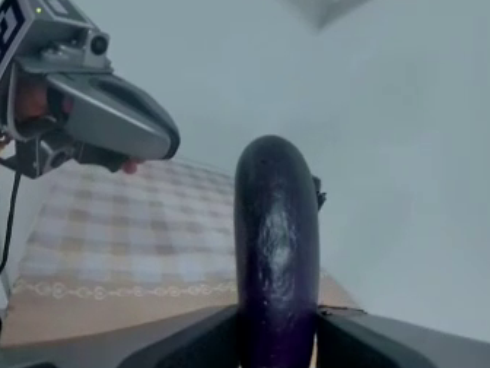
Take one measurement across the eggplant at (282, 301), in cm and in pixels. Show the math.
Real span ~ 3.7 cm
Edge pixels: (238, 301), (317, 301)
Apparent span = 317 - 238 = 79 px
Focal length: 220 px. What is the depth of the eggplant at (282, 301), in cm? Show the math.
Depth = focal length * real span / apparent span = 220 * 3.7 / 79 = 10.3 cm
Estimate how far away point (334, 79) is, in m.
0.681
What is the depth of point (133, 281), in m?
0.274
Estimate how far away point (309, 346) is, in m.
0.095
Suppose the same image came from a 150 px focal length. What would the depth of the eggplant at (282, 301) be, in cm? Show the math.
Depth = focal length * real span / apparent span = 150 * 3.7 / 79 = 7.0 cm
